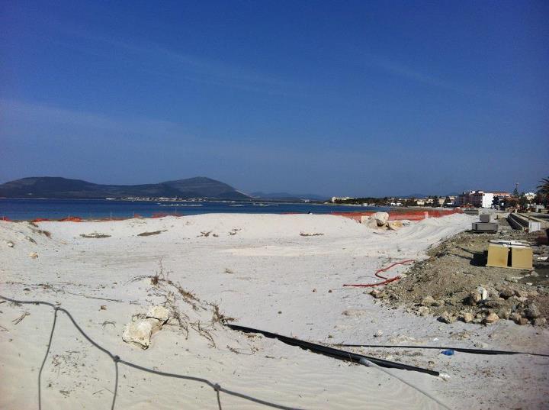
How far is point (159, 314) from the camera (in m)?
6.46
